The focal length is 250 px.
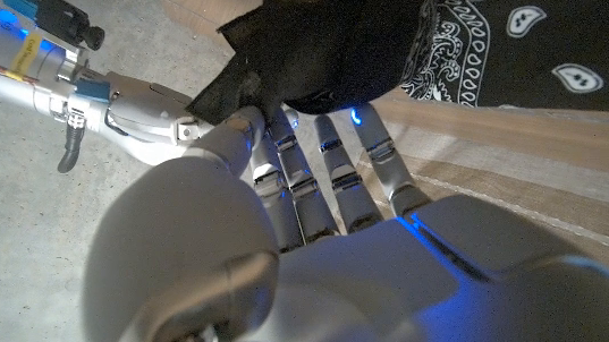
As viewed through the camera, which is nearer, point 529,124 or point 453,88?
point 453,88

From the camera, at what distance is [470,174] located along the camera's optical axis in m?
0.666

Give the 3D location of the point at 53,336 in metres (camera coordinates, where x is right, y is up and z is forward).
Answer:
(-0.801, -0.489, 0.718)

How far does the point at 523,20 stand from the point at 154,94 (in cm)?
26.5

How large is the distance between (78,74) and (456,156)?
0.778 metres

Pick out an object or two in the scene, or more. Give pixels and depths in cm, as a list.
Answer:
- dark cloth (509, 30): 18.0 cm

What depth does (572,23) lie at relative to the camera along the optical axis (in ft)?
0.503

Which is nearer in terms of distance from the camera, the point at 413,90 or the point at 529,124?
the point at 413,90

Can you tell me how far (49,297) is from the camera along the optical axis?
0.687m

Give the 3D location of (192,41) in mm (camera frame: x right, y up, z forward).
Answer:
(-320, 338, 684)

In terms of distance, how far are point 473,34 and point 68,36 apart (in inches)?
12.06

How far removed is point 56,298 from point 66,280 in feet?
0.205

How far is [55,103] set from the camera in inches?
7.07

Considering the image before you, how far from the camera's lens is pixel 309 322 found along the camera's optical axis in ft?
0.185

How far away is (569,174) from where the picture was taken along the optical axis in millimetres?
520

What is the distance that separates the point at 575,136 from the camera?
371 mm

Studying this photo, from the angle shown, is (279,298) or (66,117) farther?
(66,117)

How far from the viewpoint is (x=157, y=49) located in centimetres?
65.2
